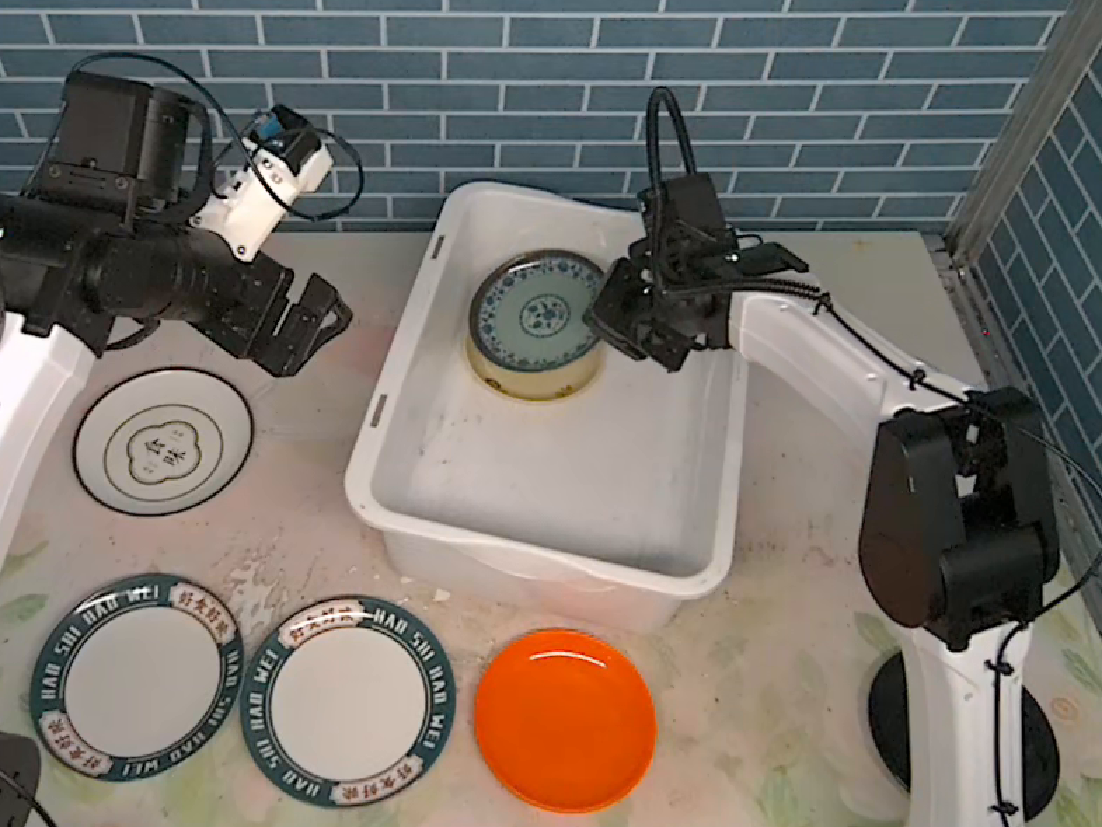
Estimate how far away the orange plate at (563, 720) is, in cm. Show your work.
Opposite edges: (563, 625), (563, 815)
Real size ≈ 15.4 cm
Size in the image = 815 - 625 = 190 px
Focal length ≈ 1030 px
Distance = focal length · real size / size in the image = 1030 · 15.4 / 190 = 83.5 cm
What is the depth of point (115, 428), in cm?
104.8
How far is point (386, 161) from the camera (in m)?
1.180
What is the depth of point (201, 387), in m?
1.076
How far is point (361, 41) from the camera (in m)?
1.064
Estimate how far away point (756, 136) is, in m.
1.158
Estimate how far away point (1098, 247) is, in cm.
103.5
